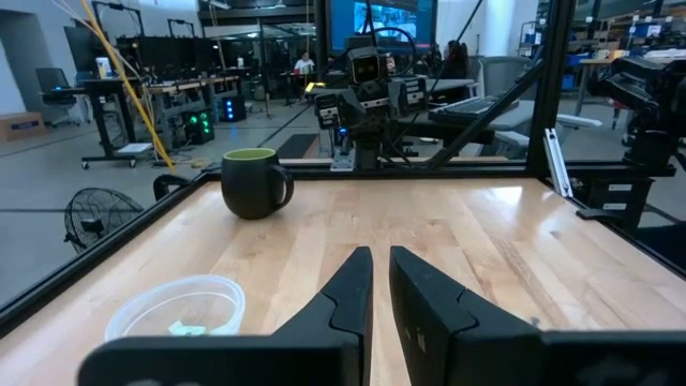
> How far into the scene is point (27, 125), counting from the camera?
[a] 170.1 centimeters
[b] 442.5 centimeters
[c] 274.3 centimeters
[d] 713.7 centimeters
b
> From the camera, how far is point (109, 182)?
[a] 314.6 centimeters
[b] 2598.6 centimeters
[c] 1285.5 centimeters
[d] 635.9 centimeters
a
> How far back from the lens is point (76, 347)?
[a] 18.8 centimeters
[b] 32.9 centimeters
b
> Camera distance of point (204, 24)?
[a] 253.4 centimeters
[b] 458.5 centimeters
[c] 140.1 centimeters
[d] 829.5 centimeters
b
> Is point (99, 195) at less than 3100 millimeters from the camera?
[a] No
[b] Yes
b
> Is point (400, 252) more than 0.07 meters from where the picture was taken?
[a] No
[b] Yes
b
